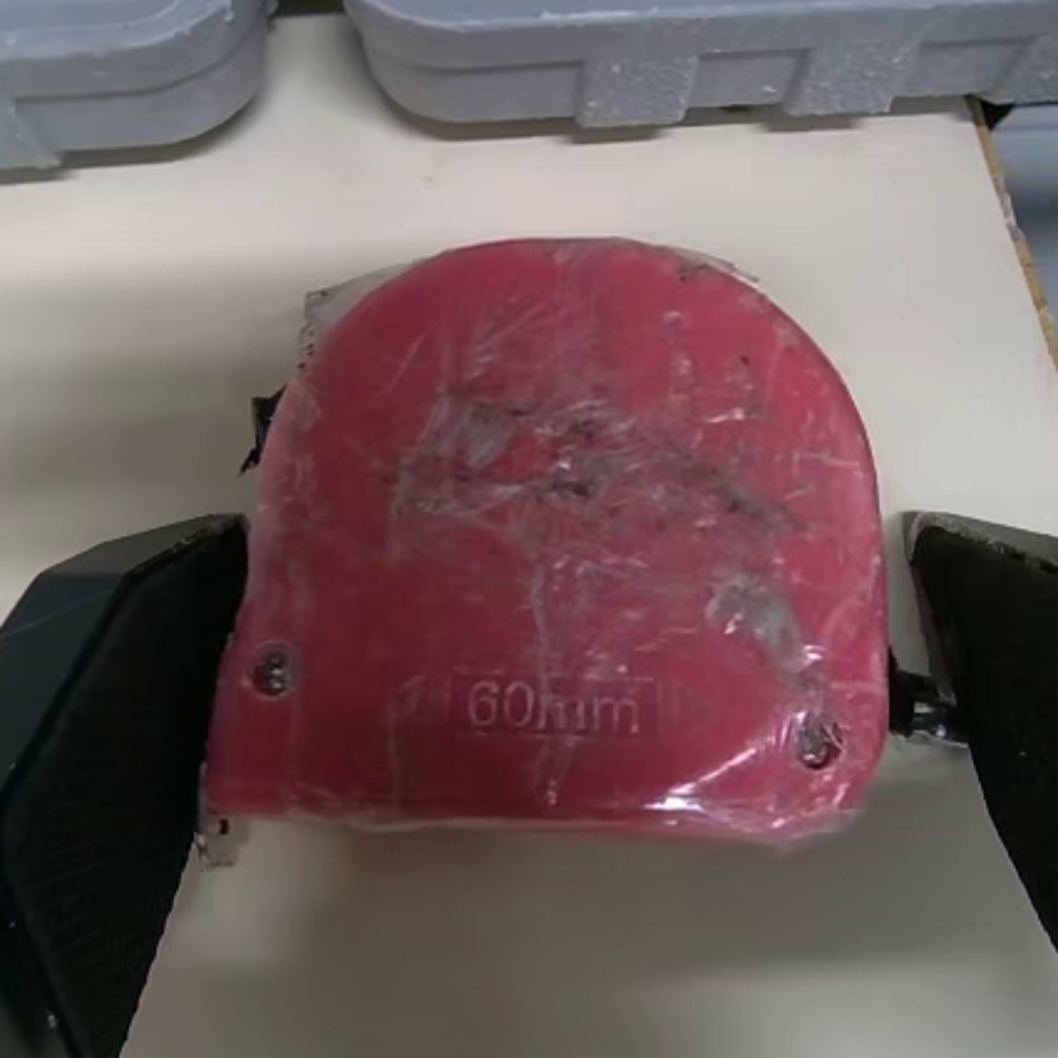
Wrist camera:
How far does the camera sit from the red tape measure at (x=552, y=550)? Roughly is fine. roughly 8 centimetres
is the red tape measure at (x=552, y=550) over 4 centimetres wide yes
